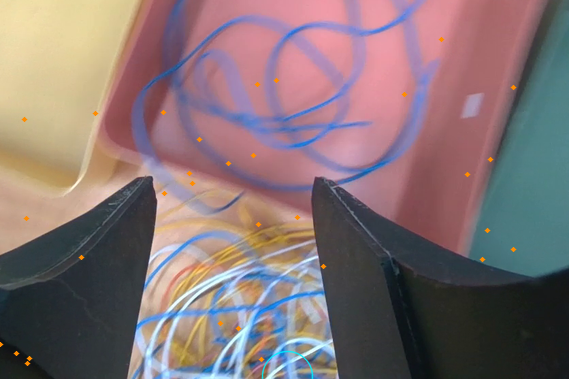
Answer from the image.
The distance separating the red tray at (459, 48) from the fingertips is 21 cm.
